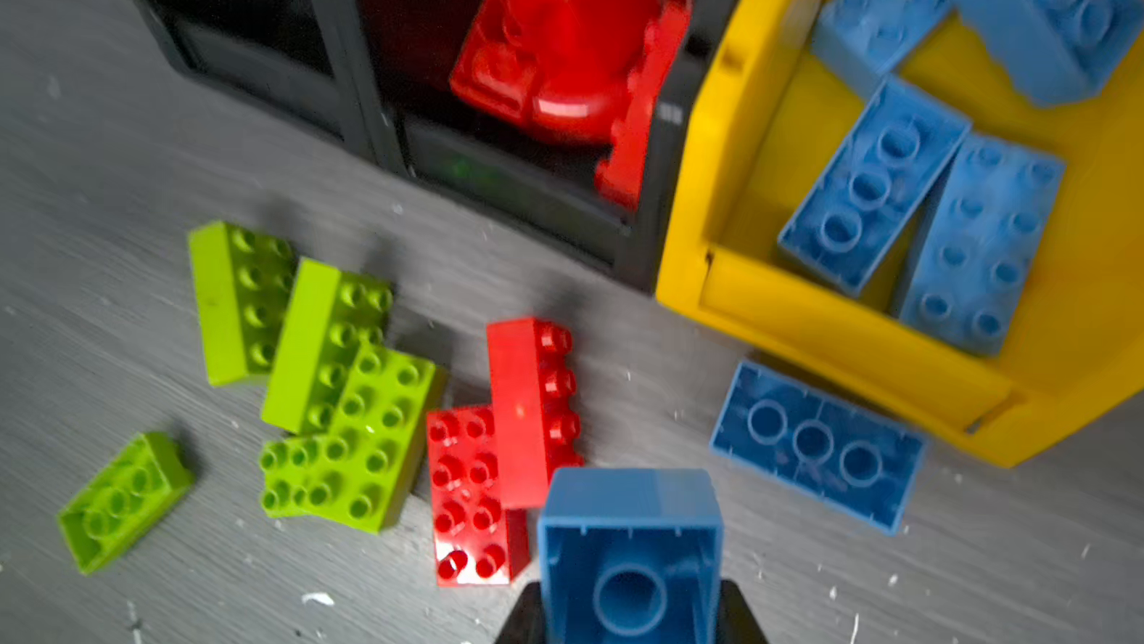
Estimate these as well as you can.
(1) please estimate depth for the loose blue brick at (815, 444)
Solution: 0.169 m
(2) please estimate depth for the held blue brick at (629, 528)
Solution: 0.085 m
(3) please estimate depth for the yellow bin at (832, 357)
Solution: 0.151 m
